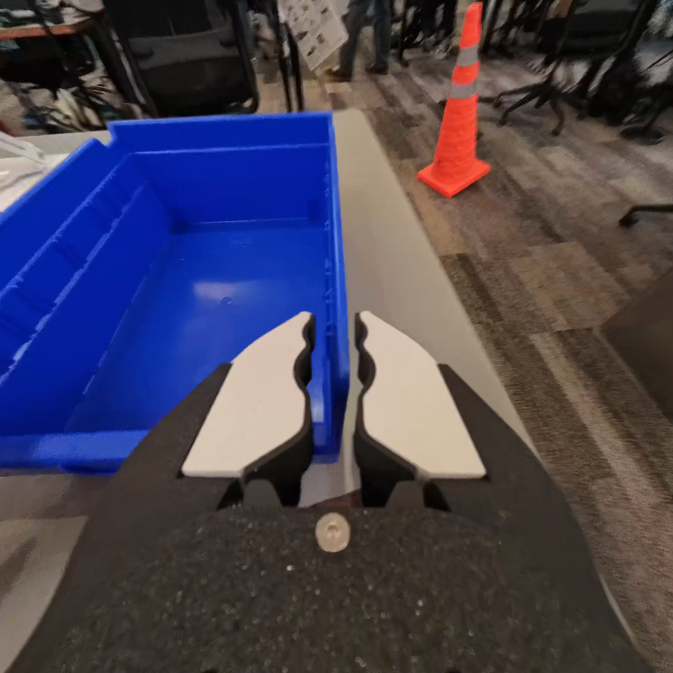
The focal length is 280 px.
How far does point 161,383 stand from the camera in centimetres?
22.0

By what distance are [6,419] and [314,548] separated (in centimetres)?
22.6

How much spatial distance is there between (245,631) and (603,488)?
3.743 ft

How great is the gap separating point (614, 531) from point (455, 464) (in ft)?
3.553

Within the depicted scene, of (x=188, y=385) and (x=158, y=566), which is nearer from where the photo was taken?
(x=158, y=566)

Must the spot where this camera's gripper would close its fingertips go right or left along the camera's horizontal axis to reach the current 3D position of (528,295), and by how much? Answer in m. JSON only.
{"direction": "right", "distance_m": 0.817}

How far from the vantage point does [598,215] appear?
150.5 cm

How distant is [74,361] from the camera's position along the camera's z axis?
0.690 feet

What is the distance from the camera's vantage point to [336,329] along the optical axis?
0.126 m

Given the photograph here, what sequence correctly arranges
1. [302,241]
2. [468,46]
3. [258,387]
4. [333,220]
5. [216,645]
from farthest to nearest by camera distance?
1. [468,46]
2. [302,241]
3. [333,220]
4. [258,387]
5. [216,645]

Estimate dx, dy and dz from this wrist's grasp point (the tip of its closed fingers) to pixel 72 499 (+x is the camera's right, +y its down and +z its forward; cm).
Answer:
(-16.4, 11.1, 3.2)

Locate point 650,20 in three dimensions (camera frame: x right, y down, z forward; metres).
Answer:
(1.988, -2.003, 1.788)

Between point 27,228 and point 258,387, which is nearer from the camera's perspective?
point 258,387

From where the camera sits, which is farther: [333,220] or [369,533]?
[333,220]

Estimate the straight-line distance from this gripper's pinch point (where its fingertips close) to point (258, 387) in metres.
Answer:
0.068

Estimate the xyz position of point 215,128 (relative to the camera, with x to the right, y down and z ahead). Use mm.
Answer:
(-116, -199, 270)

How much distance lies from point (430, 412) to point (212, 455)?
0.184 ft

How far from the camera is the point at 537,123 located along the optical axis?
2.190 meters

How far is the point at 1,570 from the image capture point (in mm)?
156

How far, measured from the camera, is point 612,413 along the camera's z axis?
0.911 m

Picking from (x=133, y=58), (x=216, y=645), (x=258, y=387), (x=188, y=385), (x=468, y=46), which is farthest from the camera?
(x=468, y=46)

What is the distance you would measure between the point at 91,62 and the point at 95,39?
253 mm

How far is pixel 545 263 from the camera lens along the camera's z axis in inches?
51.39

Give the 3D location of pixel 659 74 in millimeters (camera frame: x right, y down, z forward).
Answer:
(2875, -2332, 2510)

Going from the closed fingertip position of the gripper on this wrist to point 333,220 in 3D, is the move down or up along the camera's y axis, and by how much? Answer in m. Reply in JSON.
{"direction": "up", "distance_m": 0.060}

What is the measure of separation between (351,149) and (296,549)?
0.527 m

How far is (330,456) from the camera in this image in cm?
14.5
